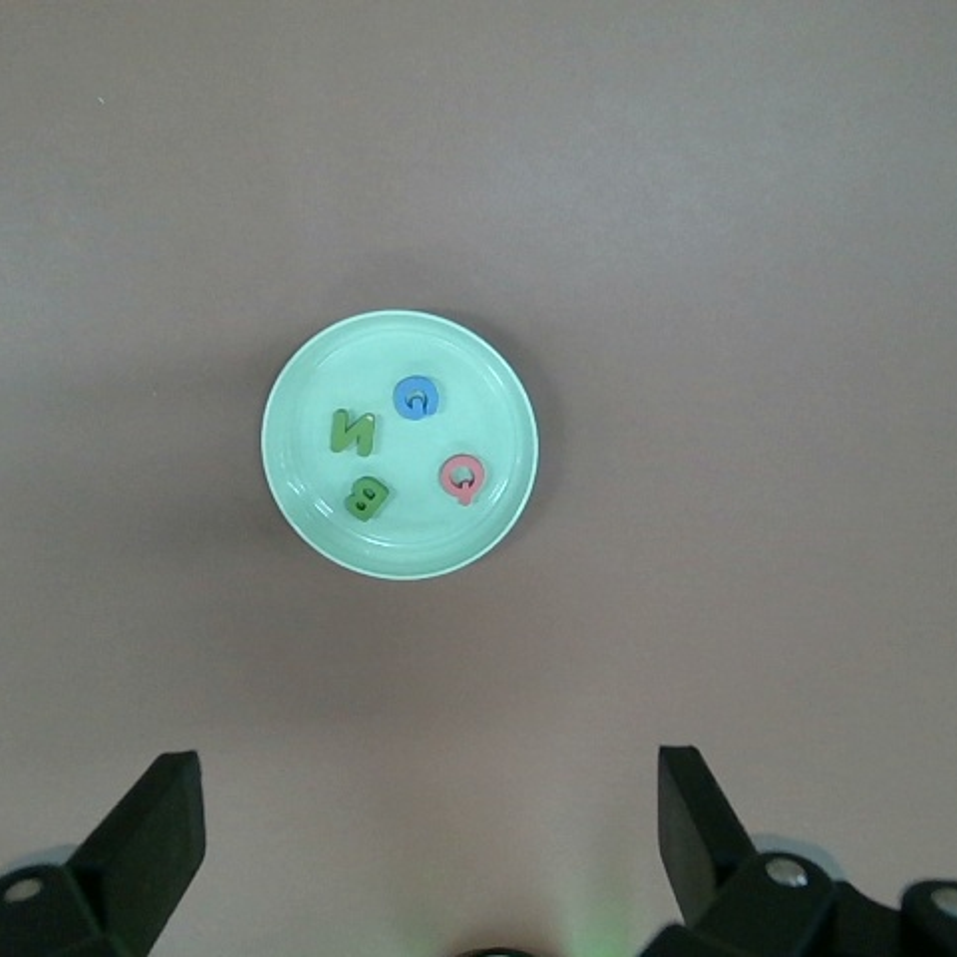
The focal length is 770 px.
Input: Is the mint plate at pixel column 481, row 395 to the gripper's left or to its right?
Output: right
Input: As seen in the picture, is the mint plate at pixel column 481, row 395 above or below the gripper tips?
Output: above
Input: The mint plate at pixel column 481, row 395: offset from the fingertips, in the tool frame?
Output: right 15 mm, then up 75 mm, then forward 410 mm
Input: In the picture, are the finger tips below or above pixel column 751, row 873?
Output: above
